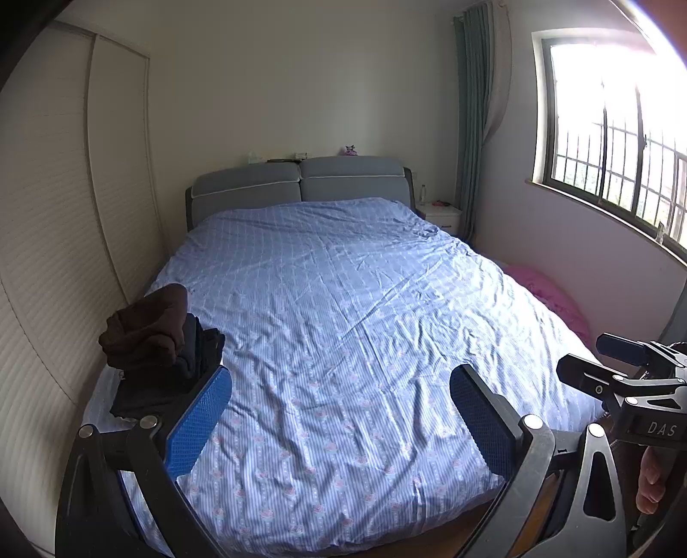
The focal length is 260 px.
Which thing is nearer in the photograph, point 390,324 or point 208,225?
point 390,324

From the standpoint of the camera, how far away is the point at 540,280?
57.77 inches

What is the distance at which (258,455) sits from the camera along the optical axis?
0.45 meters

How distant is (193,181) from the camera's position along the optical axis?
1991mm

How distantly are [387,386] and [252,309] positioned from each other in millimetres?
511

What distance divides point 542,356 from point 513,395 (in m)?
0.21

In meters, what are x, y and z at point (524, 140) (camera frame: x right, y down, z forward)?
(1.401, -1.150, 1.403)

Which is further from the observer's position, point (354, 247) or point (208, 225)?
point (208, 225)

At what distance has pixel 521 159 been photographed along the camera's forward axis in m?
1.50

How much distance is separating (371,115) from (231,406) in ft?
7.88

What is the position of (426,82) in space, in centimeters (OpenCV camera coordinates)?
(81.0, -198.8, 183.2)

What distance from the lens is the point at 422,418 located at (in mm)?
518

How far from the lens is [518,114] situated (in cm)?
136.1

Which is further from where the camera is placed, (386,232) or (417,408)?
(386,232)

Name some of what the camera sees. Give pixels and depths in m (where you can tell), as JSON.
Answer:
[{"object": "barred window", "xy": [618, 142]}, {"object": "blue bed", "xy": [344, 326], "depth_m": 0.786}, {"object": "grey headboard", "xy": [301, 180], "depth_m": 1.919}]

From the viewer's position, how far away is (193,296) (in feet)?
3.03

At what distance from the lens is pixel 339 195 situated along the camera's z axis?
1.92 m

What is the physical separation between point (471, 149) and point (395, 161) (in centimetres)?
71.2
